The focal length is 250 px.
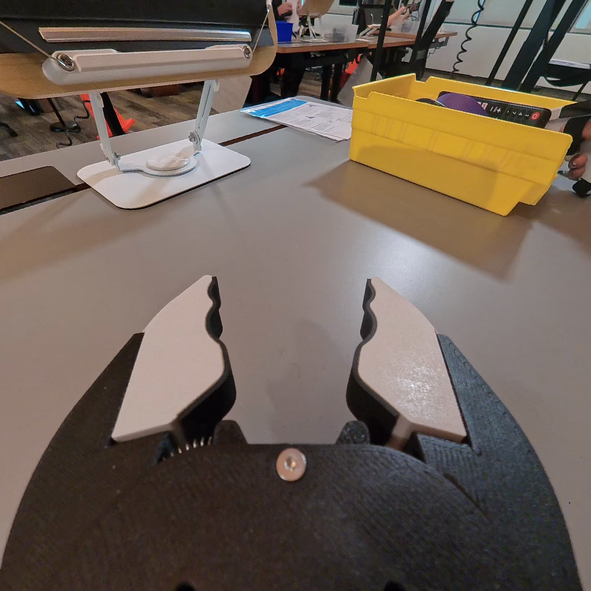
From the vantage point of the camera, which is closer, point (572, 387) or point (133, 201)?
point (572, 387)

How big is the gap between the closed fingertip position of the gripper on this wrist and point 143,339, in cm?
8.2

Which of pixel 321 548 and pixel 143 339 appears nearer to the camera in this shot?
pixel 321 548

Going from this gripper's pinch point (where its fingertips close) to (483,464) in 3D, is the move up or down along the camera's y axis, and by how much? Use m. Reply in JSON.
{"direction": "down", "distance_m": 0.046}

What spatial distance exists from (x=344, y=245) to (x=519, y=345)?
185mm

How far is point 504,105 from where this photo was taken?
382 mm

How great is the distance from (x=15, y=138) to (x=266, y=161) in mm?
3291

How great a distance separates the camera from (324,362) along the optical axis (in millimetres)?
194

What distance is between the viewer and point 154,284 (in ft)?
0.78

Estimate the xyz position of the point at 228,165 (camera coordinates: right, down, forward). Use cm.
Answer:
(-11.1, -21.5, 41.0)

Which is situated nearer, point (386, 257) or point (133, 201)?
point (386, 257)

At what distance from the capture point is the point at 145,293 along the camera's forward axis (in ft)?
0.76

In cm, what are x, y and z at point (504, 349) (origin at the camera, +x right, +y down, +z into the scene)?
(17.6, 4.5, 20.8)

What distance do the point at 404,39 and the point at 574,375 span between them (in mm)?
3906

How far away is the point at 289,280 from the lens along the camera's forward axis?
0.821 ft

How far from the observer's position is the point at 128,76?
0.24 metres

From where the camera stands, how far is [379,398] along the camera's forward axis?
0.218ft

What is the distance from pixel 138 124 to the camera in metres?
2.62

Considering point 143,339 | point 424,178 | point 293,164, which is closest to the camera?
point 143,339

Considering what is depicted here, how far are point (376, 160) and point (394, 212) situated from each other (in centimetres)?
13.6

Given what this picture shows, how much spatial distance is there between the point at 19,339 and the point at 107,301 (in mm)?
63

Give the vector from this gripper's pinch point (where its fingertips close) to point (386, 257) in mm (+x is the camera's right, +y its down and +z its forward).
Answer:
(104, -34, 136)

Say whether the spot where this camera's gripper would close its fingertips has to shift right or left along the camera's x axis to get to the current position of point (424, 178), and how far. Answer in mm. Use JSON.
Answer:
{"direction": "right", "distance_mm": 202}

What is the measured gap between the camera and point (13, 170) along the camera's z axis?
0.37 m

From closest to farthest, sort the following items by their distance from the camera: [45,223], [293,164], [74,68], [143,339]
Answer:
[143,339] → [74,68] → [45,223] → [293,164]

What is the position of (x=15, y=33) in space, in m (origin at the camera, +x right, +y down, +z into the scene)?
(-0.211, -0.197, 0.187)

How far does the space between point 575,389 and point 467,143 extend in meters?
0.30
